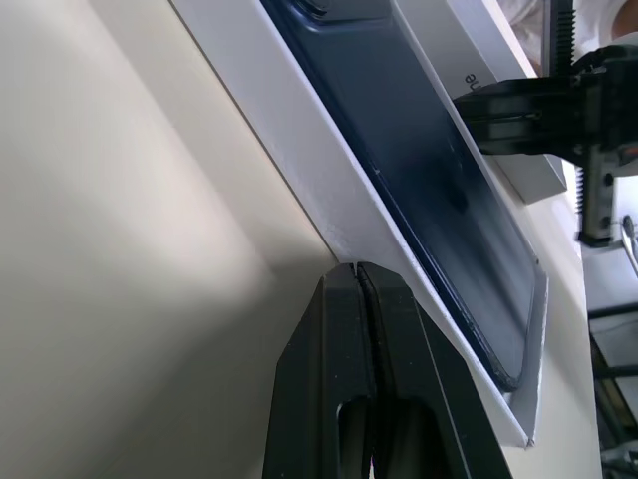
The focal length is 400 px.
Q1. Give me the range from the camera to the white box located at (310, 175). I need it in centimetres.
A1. 10.1

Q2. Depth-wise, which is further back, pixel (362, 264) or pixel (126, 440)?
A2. pixel (362, 264)

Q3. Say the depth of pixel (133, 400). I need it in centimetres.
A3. 6.7

